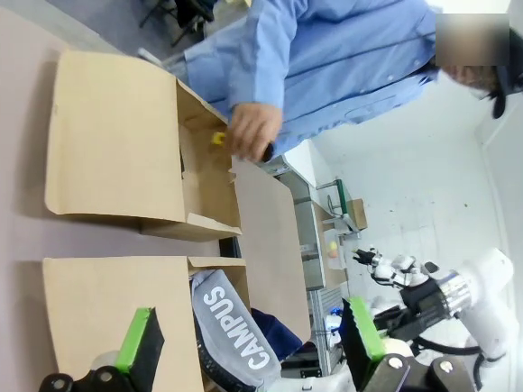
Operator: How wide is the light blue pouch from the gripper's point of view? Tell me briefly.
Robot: Just about 9.1 centimetres.
